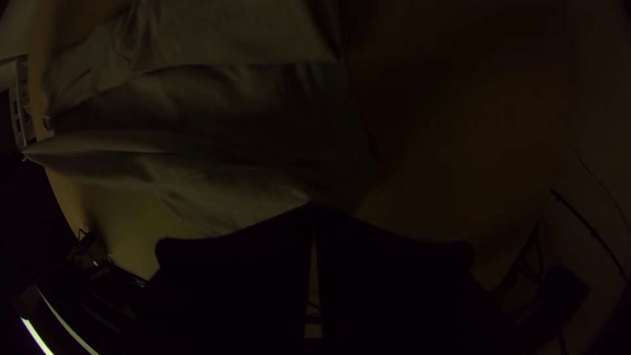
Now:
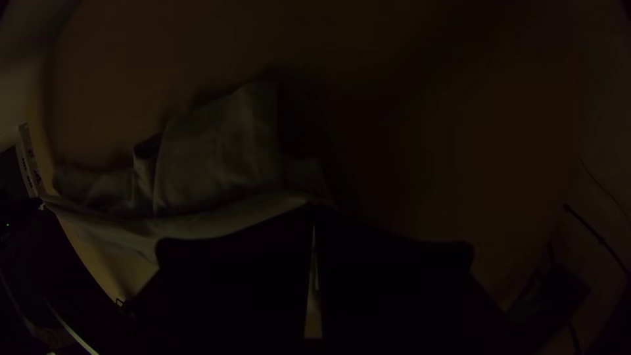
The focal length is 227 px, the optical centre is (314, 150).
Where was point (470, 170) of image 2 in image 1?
[465, 11]
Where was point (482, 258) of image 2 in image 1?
[494, 144]
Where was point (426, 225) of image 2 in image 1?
[429, 58]
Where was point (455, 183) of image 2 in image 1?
[453, 18]
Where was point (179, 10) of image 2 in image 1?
out of view
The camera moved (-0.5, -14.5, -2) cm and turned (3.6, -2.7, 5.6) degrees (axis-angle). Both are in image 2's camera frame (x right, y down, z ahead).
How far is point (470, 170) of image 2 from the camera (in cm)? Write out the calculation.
Match in image 1: (465, 11)
Lens distortion: too large to triangulate
Depth by eye ≈ 16.0 cm
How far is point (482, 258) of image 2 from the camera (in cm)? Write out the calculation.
Match in image 1: (494, 144)
Lens distortion: too large to triangulate
Depth by eye ≈ 19.4 cm
